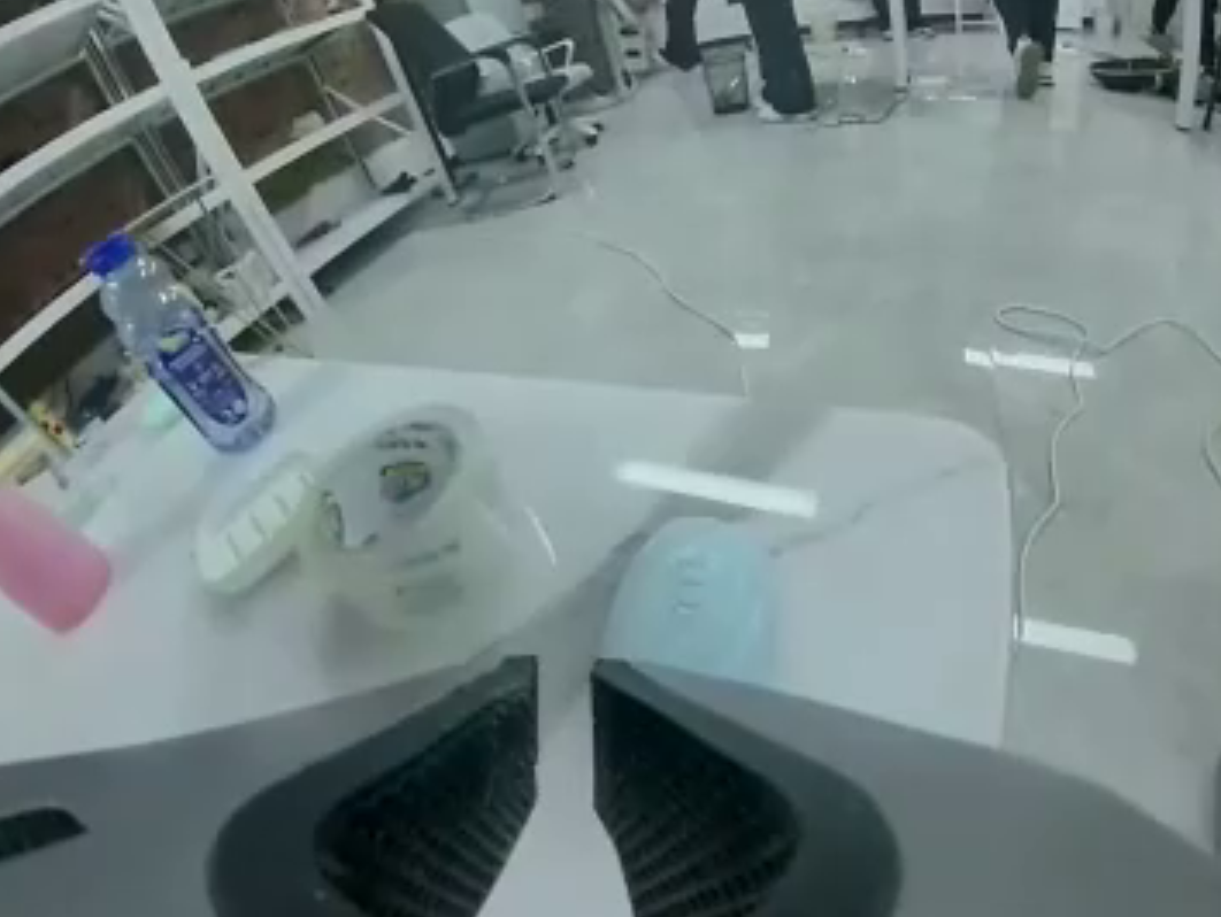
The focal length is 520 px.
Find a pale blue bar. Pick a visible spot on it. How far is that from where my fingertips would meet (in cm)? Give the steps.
Where the fingertips would meet: at (530, 659), depth: about 10.7 cm
Pale blue bar: at (688, 584), depth: about 18.4 cm
Forward = object depth - fingertip depth = 18.4 - 10.7 = 7.7 cm
Right of the fingertips: about 5.3 cm
Down from the fingertips: about 1.0 cm
Total distance = sqrt(forward^2 + right^2 + down^2) = sqrt(7.7^2 + 5.3^2 + 1.0^2) = 9.4 cm
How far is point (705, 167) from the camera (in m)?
1.838
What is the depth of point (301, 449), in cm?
38.9
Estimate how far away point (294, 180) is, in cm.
243.1
